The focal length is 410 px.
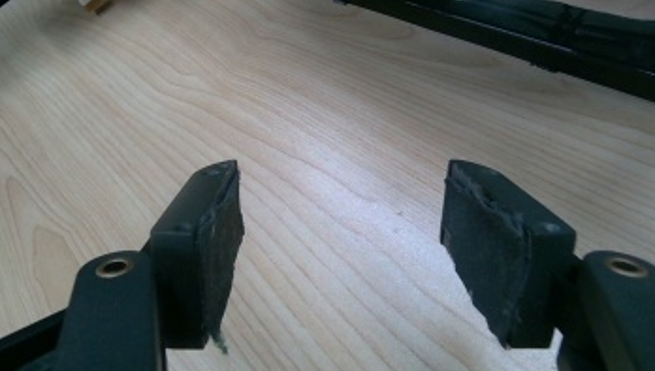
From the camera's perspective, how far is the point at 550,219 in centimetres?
7.3

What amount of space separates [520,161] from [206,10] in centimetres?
24.3

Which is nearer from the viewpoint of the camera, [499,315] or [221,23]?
[499,315]

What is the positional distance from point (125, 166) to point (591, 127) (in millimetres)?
237

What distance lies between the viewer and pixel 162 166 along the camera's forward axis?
0.744 ft

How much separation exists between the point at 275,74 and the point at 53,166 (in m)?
0.155

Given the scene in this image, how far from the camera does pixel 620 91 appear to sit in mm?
177

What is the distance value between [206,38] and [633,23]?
24.0 centimetres

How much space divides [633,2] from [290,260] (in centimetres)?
20.3

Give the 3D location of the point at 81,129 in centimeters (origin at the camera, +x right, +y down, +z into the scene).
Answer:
(-16.5, -3.8, 26.5)

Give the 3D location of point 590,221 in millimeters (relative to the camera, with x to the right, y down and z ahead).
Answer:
(96, 13, 155)

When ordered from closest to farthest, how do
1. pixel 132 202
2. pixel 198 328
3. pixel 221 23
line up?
pixel 198 328 < pixel 132 202 < pixel 221 23

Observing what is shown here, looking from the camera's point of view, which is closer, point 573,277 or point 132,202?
point 573,277

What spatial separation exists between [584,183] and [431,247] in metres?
0.063

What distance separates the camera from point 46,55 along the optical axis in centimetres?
32.9

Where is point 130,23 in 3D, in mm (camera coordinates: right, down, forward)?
(-159, -131, 317)

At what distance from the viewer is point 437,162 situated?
0.183 meters

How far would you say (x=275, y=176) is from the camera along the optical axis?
0.203 m

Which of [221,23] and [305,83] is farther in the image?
[221,23]

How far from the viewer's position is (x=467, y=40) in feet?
0.696

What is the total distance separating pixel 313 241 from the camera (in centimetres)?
18.0

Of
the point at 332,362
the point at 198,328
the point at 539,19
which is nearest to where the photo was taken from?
the point at 198,328

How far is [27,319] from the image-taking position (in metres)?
0.199
